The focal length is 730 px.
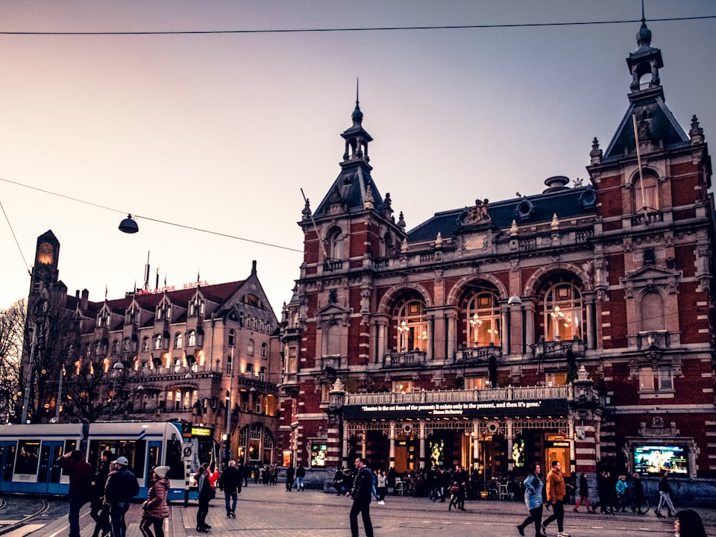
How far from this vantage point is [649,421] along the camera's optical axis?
37187mm

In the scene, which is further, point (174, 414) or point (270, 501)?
point (174, 414)

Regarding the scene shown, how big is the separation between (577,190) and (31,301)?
44145 mm

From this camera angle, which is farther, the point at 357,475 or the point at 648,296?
the point at 648,296

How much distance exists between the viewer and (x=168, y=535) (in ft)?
56.0

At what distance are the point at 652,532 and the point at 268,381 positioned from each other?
2258 inches

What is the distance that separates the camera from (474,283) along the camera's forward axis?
45.5 meters

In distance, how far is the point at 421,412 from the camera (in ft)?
131

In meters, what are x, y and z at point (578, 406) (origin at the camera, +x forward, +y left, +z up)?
(35.94, -10.92, -6.82)

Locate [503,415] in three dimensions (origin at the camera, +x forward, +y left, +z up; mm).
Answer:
(37500, -7497, -7615)

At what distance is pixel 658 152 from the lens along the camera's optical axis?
1576 inches

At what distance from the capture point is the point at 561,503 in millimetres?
17594

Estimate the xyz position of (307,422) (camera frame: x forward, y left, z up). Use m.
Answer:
(48.28, 3.35, -10.25)

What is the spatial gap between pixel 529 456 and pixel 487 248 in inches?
495

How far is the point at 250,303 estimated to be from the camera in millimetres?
75437

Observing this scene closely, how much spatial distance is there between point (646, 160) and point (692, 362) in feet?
37.4

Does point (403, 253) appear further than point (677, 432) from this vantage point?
Yes

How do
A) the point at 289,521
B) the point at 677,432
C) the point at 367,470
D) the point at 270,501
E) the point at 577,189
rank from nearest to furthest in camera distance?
the point at 367,470 → the point at 289,521 → the point at 270,501 → the point at 677,432 → the point at 577,189

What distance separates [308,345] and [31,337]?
21.4 metres

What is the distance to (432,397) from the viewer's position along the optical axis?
40187mm

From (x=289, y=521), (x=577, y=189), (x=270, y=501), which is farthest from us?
(x=577, y=189)

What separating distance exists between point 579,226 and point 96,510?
3280 centimetres

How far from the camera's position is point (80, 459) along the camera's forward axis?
16234mm
